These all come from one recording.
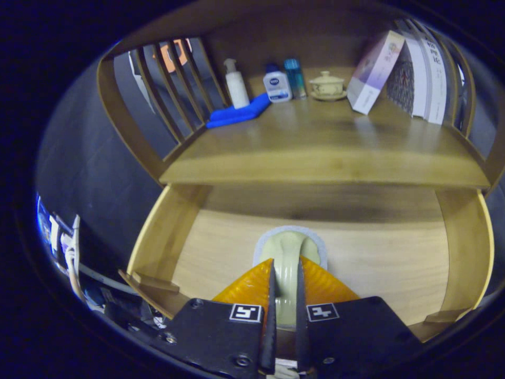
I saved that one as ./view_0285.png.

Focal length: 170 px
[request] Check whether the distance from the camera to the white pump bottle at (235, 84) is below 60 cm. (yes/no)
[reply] Yes.
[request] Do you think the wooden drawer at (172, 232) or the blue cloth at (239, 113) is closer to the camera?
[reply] wooden drawer
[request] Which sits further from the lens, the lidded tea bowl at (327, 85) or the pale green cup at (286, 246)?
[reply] lidded tea bowl
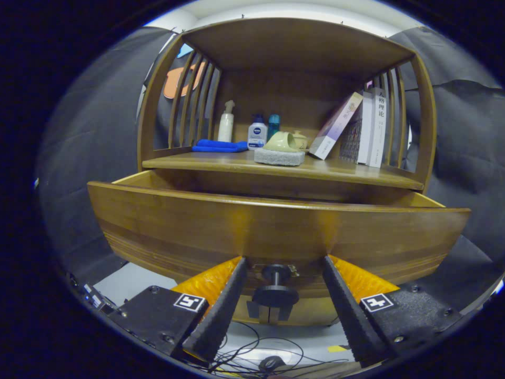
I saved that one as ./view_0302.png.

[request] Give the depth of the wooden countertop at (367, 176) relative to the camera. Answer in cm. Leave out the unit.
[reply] 21.5
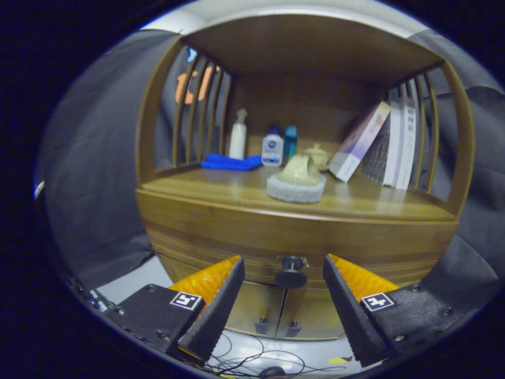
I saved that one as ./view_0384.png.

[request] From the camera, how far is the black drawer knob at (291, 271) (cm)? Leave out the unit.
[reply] 14.7
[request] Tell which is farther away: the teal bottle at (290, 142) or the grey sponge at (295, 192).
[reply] teal bottle
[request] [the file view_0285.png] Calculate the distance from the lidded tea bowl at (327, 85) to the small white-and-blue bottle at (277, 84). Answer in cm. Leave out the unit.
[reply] 12.8
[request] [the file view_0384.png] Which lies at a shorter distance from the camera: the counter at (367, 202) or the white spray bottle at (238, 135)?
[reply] counter
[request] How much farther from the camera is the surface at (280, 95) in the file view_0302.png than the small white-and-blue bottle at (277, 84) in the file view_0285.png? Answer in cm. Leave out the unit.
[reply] 16.1
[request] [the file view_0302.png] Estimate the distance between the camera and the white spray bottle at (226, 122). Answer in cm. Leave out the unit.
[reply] 52.2
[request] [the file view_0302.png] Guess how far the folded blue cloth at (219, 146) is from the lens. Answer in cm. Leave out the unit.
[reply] 45.6
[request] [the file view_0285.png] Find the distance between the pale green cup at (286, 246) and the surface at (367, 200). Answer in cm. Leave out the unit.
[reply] 19.5
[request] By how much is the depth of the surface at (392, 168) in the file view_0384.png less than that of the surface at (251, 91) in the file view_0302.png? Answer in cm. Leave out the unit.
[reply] 23.1
